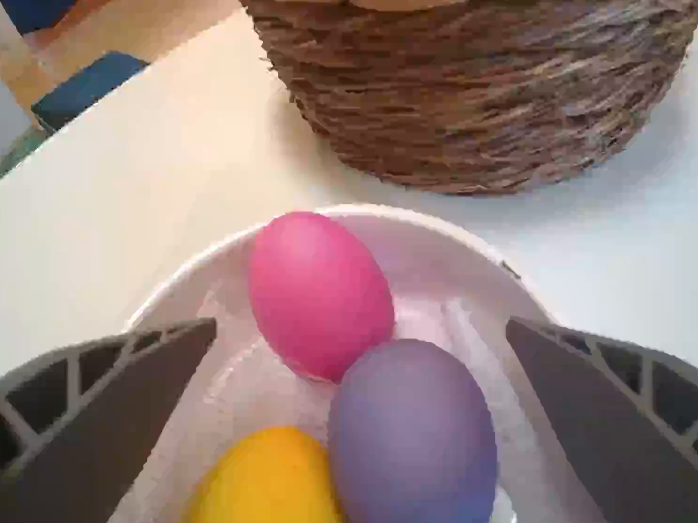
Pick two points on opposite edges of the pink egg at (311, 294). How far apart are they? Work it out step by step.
True span ≈ 3.9 cm
Opposite edges: (263, 335), (368, 249)
Apparent span = √((368 - 263)² + (335 - 249)²) = 136 px
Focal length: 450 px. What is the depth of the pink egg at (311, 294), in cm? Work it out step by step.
Distance from the camera = focal length × true span / apparent span = 450 × 3.9 / 136 = 12.9 cm
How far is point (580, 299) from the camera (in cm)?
17.3
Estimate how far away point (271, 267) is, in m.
0.13
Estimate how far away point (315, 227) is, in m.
0.13
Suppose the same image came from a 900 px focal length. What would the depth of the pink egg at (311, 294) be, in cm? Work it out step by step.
Distance from the camera = focal length × true span / apparent span = 900 × 3.9 / 136 = 25.8 cm
